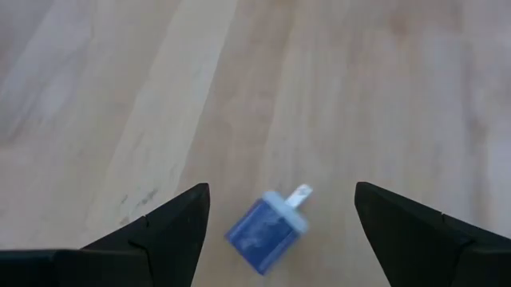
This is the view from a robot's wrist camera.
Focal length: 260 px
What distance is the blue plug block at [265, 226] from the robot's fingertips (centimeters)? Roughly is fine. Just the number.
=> 3
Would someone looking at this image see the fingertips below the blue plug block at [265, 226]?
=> no
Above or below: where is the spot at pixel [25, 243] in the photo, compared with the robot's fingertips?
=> below
